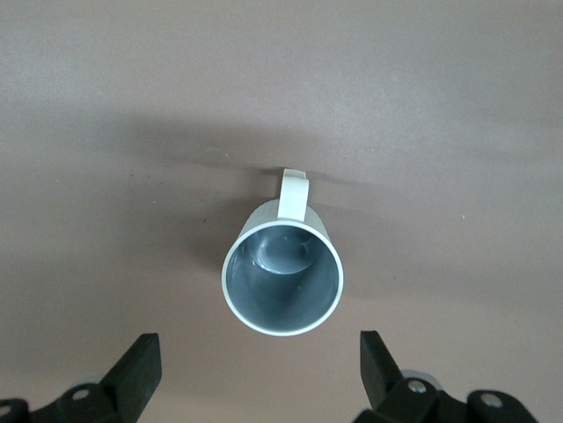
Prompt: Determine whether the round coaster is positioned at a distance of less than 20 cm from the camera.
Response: This image doesn't seem to have a round coaster in it.

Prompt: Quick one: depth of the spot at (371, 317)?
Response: 34.1 cm

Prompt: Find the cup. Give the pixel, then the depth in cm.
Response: (282, 277), 32.8 cm

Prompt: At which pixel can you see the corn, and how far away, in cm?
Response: I can't find the corn in this picture.

